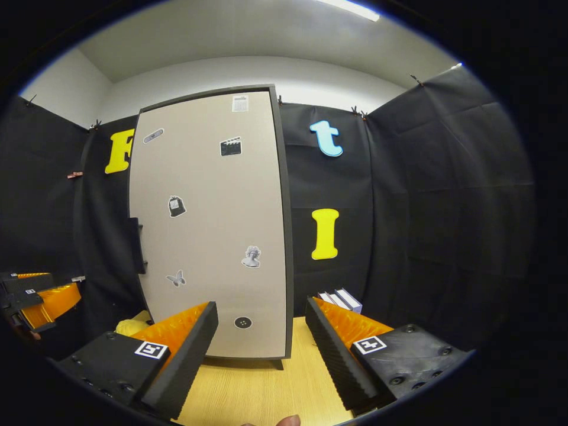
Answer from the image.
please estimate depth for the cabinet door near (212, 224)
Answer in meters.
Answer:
Close to 0.367 m.
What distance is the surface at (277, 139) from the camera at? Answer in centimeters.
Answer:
Approximately 37.7 cm.
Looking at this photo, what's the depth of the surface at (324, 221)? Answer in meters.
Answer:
I'd say 1.177 m.
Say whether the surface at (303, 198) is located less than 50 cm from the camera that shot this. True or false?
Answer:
false
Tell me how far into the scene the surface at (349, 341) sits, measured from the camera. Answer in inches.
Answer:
About 3.3 in.
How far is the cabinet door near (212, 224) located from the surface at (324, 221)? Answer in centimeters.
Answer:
About 90.5 cm.
